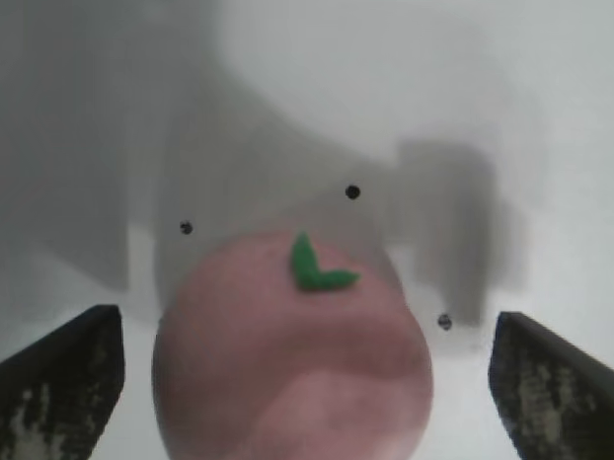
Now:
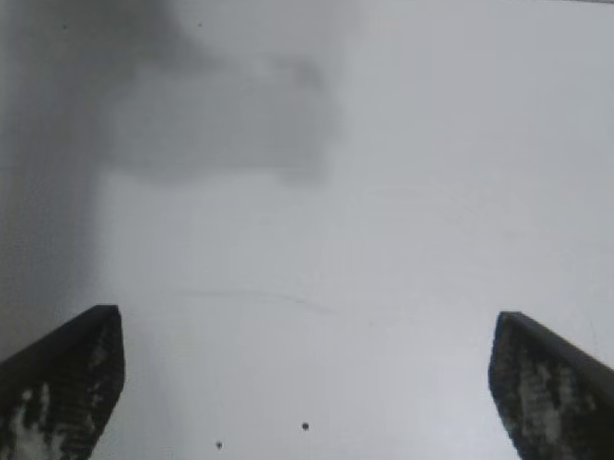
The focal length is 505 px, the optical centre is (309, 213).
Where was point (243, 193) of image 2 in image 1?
out of view
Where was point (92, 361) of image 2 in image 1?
on the gripper
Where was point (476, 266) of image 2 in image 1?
out of view
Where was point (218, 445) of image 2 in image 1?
[181, 229]
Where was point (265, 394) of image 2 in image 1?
[267, 130]
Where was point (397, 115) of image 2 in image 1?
out of view
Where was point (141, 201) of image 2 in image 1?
out of view
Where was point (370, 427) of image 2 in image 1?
[474, 194]
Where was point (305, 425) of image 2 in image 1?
[345, 195]
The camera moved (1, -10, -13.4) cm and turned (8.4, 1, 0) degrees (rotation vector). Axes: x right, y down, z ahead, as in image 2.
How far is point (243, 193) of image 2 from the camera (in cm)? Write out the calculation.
Match in image 1: out of view, so can't triangulate
Estimated depth ≈ 27.4 cm
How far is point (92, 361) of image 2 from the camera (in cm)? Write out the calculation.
Match in image 1: it moves with the camera, so can't triangulate
Estimated depth ≈ 10.4 cm
